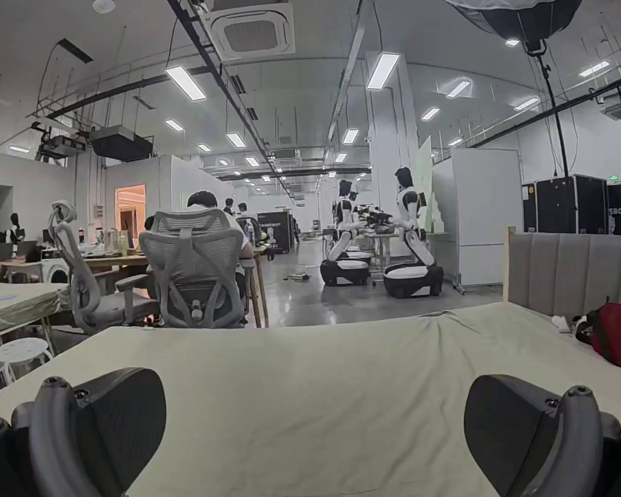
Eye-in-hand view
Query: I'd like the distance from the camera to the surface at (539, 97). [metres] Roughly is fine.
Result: 5.4 m.
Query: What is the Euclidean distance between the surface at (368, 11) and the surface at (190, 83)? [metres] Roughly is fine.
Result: 3.1 m.
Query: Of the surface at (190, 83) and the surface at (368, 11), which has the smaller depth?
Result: The surface at (368, 11).
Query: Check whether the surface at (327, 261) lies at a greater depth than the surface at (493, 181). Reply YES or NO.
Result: YES.
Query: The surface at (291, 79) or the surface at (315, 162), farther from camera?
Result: The surface at (315, 162).
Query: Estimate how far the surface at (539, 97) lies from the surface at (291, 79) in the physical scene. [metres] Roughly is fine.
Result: 7.2 m.
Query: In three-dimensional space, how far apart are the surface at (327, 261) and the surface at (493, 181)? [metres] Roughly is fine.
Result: 2.5 m.
